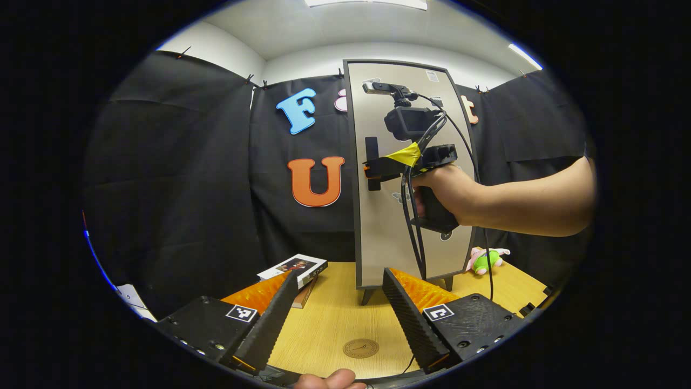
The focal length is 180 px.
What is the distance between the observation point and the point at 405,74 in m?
0.376

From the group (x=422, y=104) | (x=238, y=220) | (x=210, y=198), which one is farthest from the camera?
(x=238, y=220)

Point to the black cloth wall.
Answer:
[177,178]

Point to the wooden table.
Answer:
[323, 329]

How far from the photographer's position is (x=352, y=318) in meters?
0.418

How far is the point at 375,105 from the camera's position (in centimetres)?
39.0

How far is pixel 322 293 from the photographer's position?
0.569m

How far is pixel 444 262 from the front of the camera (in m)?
0.399

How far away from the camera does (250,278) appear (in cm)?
84.7

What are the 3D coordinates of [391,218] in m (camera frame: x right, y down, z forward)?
(0.121, 0.060, 0.409)

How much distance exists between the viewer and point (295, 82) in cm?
92.7

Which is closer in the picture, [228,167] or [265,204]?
[228,167]

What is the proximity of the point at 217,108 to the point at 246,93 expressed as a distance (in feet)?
0.864

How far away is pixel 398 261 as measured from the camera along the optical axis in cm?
41.2

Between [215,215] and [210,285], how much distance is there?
0.440 m

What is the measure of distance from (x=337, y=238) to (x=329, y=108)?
2.897 feet

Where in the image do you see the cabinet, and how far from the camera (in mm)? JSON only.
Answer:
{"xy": [385, 223], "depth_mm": 411}

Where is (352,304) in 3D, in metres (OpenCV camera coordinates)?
(0.035, 0.426, 0.493)

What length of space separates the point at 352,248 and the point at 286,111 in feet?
3.414

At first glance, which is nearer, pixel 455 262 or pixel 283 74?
pixel 455 262
